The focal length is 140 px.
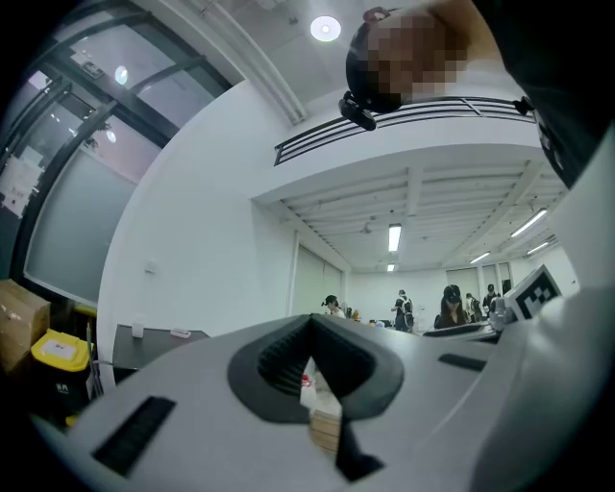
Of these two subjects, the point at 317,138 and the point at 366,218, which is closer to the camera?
the point at 317,138

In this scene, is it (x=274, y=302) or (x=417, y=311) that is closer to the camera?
(x=274, y=302)

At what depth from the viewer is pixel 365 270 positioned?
18.277 ft

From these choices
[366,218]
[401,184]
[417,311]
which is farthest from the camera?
[417,311]

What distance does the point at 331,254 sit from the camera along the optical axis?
3.960 metres

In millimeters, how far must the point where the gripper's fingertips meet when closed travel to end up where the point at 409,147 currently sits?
1411

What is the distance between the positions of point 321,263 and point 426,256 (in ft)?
10.610

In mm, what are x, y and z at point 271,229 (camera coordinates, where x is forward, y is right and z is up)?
(2057, -518, 228)

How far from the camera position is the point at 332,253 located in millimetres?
4057

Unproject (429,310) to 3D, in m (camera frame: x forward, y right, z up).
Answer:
(4.065, 4.422, -2.403)

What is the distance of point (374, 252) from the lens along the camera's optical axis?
3854 millimetres

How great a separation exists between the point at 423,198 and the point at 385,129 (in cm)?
115.8

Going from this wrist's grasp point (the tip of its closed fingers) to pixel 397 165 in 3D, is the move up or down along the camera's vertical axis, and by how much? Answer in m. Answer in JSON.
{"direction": "up", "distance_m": 0.755}

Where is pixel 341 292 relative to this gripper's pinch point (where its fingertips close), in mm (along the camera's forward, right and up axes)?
(5104, 1287, -1749)

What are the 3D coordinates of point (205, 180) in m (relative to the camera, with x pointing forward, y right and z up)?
(1.200, -1.018, 0.647)

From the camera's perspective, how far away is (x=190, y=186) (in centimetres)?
107.5

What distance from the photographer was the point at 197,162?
1111 millimetres

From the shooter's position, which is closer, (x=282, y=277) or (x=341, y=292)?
(x=282, y=277)

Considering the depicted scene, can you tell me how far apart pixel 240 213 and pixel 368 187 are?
5.269ft

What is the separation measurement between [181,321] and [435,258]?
19.811 feet

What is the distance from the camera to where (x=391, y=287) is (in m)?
4.932

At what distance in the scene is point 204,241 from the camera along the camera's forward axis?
3.922 feet

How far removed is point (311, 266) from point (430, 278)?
4661 mm

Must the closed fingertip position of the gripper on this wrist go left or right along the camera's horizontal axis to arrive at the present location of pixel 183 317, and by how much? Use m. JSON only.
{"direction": "left", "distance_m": 1.066}

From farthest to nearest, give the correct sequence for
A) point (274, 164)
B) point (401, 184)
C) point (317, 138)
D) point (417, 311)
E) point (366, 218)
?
point (417, 311)
point (366, 218)
point (274, 164)
point (317, 138)
point (401, 184)

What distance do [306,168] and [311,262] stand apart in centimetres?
234.5

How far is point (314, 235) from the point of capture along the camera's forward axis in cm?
311.6
